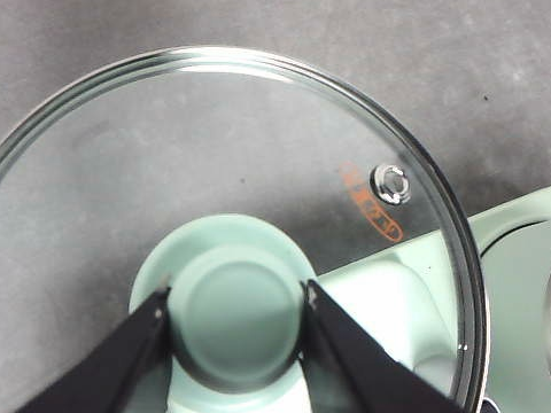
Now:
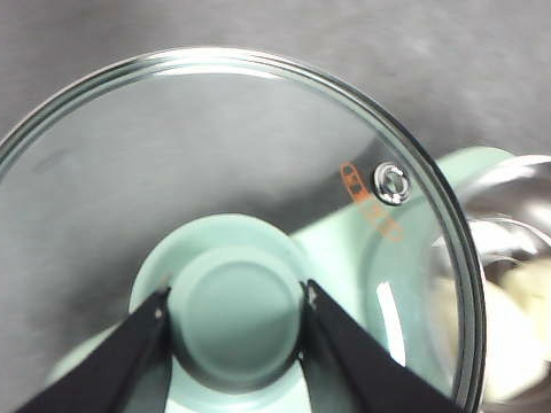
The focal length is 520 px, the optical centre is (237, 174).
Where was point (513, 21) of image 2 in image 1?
out of view
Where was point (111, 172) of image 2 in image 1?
[209, 167]
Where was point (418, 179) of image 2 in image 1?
moved
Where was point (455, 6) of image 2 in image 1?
out of view
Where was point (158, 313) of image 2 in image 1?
on the gripper
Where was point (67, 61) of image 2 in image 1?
hidden
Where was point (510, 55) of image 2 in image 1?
out of view
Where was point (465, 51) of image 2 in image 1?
out of view
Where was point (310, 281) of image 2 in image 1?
on the gripper
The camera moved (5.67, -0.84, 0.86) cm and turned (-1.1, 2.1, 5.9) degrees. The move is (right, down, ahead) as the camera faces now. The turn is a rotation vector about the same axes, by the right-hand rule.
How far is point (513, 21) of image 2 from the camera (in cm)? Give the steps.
Same point in image 1: out of view, so can't triangulate
Depth by eye ≈ 47.1 cm
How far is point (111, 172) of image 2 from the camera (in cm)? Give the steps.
Same point in image 1: (209, 167)
Lens distortion: small
With the camera's turn undone = (209, 167) rotated by (1.1, -2.1, -5.9) degrees = (189, 161)
Shift in x = 189 - 111 = 78 px
Pixels from centre = 189 - 237 = -48 px
Depth = (focal length × move right - pixels from centre × move ahead) / shift = (520 × 5.67 - (-48) × 0.86) / 78 = (2948.4 - (-41.28)) / 78 = 2989.68 / 78 = 38.3 cm
